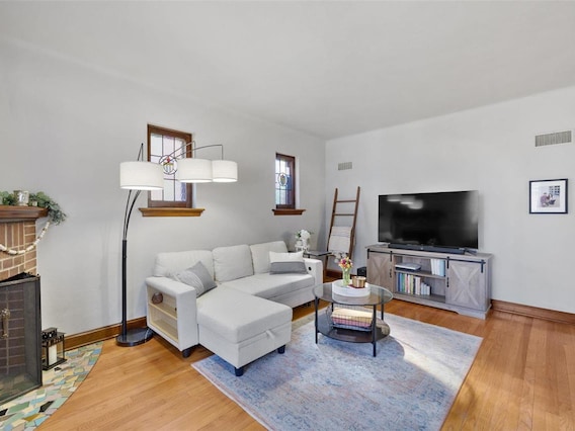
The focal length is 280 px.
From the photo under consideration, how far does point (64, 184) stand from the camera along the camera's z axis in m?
2.62

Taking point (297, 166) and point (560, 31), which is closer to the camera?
point (560, 31)

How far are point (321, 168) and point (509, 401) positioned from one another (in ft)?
14.4

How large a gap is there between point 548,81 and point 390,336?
10.9 feet

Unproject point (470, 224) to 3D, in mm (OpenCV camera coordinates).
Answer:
(2464, 118, 3832)

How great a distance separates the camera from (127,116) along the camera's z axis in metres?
3.01

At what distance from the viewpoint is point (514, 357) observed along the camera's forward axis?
8.58ft

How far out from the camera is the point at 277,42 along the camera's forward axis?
94.0 inches

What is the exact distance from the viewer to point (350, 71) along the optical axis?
2.90 meters

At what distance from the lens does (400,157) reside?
473 cm

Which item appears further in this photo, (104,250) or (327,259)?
(327,259)

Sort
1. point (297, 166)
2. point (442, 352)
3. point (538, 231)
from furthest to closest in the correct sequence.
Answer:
point (297, 166) → point (538, 231) → point (442, 352)

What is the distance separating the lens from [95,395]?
2.03 m

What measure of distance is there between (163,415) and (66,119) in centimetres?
268

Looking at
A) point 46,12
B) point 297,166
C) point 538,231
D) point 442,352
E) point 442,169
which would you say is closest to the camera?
point 46,12

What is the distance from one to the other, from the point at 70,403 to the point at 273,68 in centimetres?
323

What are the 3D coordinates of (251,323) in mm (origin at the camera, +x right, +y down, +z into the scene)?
(-294, 879, 2284)

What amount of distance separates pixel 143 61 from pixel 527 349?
15.2 ft

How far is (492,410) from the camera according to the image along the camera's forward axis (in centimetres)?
192

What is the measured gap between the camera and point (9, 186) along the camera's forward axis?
232 cm

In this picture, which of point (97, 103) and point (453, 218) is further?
point (453, 218)

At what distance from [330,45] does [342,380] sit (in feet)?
9.14

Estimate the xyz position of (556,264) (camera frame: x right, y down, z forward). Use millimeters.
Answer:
(3247, 595, 3447)
